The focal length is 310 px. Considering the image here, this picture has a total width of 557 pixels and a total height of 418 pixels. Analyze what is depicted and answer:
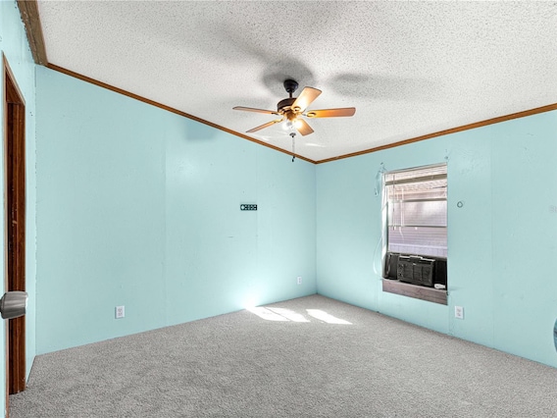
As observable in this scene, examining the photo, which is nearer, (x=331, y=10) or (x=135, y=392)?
(x=331, y=10)

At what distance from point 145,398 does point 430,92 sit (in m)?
3.16

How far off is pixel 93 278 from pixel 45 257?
0.44 m

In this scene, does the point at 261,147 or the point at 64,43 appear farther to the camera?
the point at 261,147

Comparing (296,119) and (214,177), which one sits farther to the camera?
(214,177)

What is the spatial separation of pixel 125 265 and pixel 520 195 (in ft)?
12.3

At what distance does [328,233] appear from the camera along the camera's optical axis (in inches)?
184

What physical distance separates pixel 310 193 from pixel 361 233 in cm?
109

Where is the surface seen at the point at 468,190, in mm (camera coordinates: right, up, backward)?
(1869, 178, -3067)

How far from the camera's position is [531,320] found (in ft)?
8.74

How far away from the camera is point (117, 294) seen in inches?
119

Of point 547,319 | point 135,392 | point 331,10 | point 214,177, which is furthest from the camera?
point 214,177

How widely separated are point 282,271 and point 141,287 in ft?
6.53

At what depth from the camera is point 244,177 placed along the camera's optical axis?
4.10 metres

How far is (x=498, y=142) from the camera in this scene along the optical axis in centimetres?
286

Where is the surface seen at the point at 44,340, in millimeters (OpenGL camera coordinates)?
(-2078, -1172, -2658)

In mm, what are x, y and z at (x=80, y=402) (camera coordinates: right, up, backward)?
(-1332, -1304, -2021)

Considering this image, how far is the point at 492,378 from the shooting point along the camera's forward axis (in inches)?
94.1

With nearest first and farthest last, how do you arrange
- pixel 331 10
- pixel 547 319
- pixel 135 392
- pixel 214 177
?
pixel 331 10
pixel 135 392
pixel 547 319
pixel 214 177

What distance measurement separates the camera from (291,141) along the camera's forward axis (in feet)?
13.6

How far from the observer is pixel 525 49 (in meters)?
1.93

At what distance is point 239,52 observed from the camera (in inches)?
88.9

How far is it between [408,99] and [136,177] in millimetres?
2735
